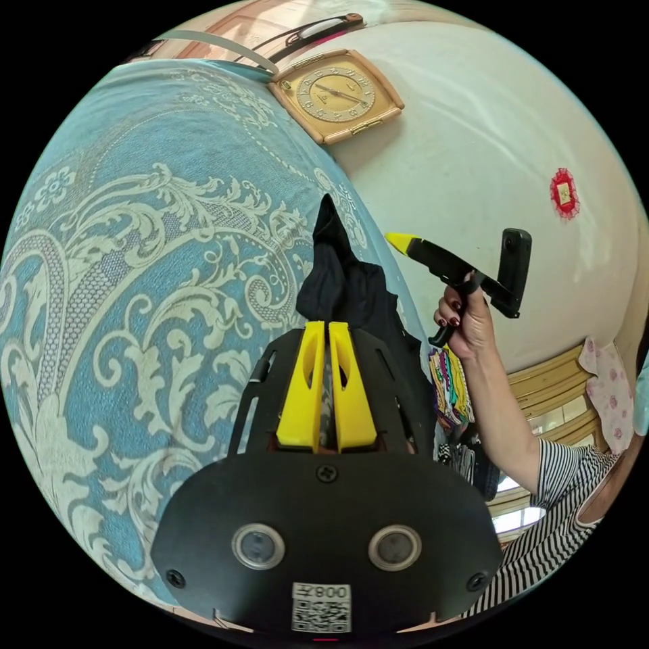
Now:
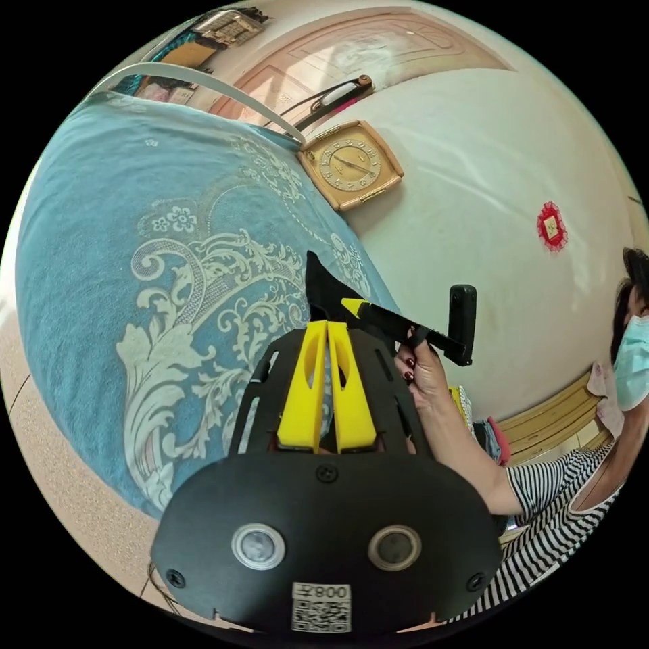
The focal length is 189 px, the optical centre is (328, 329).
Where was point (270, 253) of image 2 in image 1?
[210, 193]
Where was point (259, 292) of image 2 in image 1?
[181, 270]
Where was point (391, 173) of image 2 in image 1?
[389, 104]
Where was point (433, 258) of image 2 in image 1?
[436, 204]
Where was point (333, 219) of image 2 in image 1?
[316, 153]
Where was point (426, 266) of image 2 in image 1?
[429, 212]
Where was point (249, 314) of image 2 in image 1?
[157, 325]
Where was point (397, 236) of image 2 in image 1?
[395, 175]
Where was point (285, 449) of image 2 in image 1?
on the gripper
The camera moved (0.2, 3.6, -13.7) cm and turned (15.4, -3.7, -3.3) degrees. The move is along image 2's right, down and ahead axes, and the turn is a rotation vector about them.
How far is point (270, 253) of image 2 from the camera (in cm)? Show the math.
In image 1: (210, 193)
Lens distortion: too large to triangulate
Estimated depth ≈ 31.3 cm
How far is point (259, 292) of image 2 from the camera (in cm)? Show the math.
In image 1: (181, 270)
Lens distortion: too large to triangulate
Estimated depth ≈ 25.9 cm
